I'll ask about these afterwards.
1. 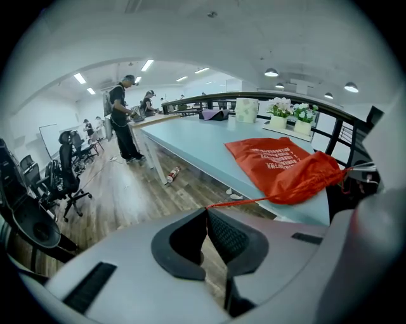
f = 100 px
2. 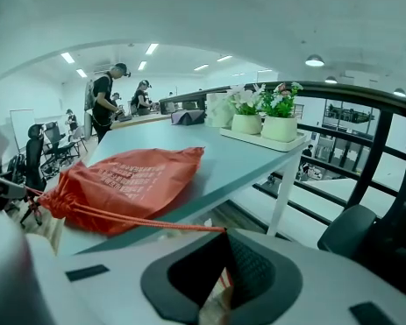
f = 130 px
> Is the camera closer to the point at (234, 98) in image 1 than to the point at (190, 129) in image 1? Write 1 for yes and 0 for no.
0
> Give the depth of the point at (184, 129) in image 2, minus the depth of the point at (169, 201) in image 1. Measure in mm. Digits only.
-239
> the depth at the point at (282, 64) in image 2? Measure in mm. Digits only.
3315
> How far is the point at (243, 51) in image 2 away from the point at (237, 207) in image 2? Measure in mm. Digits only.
3715
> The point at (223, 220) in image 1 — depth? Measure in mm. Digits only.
77
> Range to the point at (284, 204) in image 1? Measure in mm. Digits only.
141
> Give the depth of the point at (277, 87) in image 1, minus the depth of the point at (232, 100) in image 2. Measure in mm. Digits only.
3519
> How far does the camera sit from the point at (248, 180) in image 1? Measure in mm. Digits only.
192
